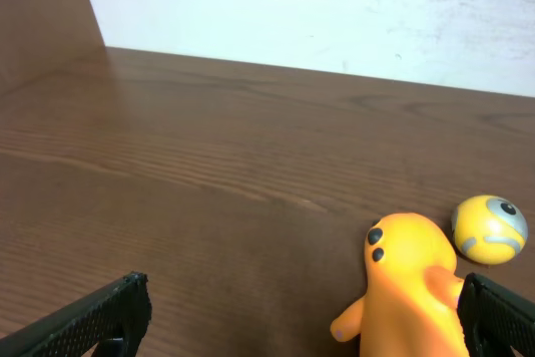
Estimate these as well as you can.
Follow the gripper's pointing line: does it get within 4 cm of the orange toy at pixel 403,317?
No.
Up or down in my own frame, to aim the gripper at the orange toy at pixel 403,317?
Down.
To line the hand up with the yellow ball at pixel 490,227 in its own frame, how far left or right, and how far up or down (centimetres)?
15 cm to the right, 7 cm down.
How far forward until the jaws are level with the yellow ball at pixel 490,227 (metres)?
0.14 m.
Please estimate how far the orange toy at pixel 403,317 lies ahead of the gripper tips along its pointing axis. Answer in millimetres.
62 mm.
